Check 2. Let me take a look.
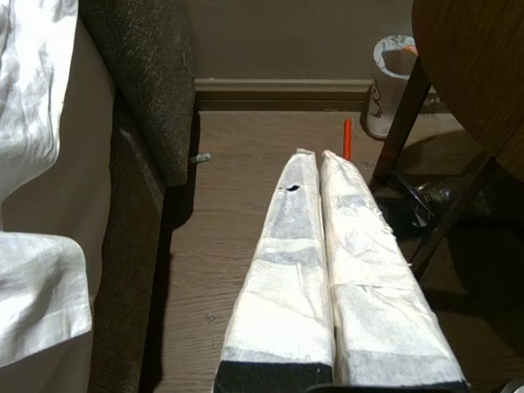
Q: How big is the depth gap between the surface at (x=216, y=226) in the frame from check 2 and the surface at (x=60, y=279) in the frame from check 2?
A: 584 millimeters.
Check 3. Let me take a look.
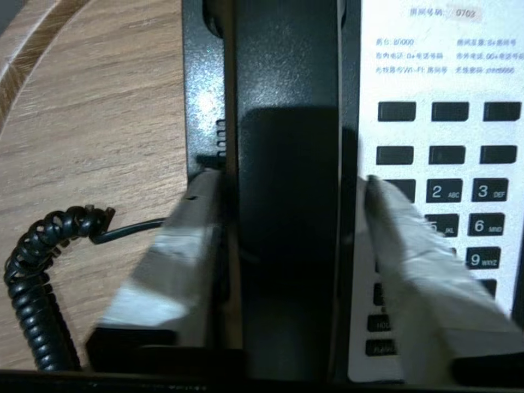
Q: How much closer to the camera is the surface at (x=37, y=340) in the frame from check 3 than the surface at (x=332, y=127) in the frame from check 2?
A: 744 millimeters.
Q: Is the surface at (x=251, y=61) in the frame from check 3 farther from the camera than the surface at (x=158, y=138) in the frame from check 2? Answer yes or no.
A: No.
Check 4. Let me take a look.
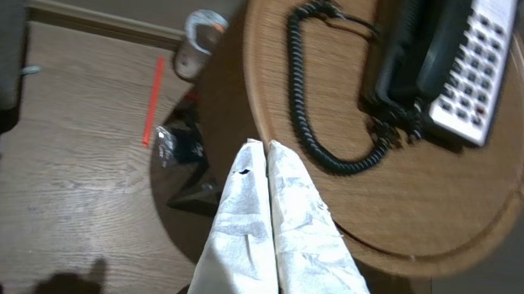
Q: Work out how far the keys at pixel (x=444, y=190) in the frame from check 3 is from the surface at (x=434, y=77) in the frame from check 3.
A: 48 millimeters.
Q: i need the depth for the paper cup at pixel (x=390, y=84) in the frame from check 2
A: 760 millimeters.
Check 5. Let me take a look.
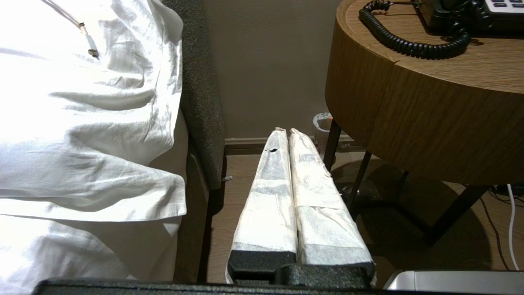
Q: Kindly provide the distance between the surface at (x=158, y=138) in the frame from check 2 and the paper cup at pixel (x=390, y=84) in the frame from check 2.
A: 401 millimeters.
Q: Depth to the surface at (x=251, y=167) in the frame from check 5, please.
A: 1014 millimeters.
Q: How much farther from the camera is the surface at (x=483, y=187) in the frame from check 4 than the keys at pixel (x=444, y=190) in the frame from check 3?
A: 315 millimeters.
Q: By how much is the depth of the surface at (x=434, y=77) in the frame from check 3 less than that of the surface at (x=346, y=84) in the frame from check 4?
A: 263 millimeters.
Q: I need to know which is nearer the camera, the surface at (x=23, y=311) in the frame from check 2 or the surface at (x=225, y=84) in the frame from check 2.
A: The surface at (x=23, y=311) in the frame from check 2.
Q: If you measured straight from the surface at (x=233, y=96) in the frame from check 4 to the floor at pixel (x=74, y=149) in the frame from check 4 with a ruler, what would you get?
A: 596 millimeters.
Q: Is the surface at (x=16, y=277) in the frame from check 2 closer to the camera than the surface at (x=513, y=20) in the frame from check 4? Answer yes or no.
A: Yes.
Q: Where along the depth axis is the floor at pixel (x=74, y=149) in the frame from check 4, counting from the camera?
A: 823 millimeters.
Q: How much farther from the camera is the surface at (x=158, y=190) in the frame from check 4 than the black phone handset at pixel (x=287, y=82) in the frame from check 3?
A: 769 millimeters.
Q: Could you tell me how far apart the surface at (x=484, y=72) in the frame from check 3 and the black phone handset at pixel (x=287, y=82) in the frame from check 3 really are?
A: 90 millimeters.
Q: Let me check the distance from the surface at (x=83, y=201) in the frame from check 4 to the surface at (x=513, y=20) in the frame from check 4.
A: 797 millimeters.
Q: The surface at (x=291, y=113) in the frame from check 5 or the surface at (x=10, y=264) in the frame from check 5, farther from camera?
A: The surface at (x=291, y=113) in the frame from check 5.
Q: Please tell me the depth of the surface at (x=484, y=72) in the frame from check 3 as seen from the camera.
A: 145 millimeters.
